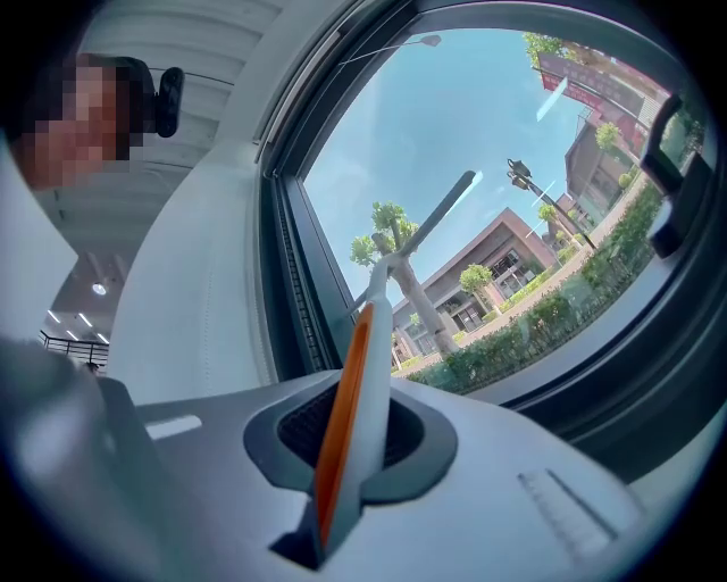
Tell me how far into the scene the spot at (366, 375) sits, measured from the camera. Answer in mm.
81 millimeters
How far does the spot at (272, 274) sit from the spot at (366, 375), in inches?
11.3 inches
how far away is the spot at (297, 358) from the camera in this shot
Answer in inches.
9.1 inches
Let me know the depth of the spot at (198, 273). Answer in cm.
23.6 centimeters
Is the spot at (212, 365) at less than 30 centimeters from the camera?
yep
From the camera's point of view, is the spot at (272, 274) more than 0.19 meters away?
yep
